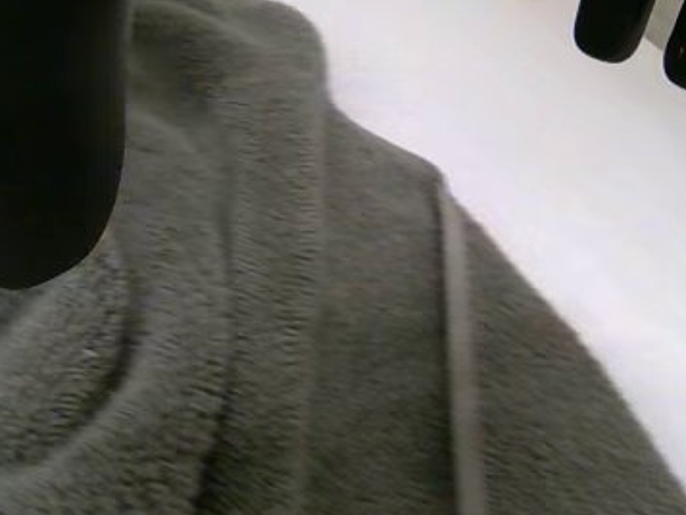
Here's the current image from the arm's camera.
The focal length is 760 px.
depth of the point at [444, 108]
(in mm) Approximately 508 mm.
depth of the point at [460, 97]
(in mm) Approximately 526 mm.
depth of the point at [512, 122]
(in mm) Approximately 524 mm.
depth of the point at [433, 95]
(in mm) Approximately 516 mm.
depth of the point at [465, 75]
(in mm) Approximately 551 mm.
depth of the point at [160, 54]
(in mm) Approximately 356 mm.
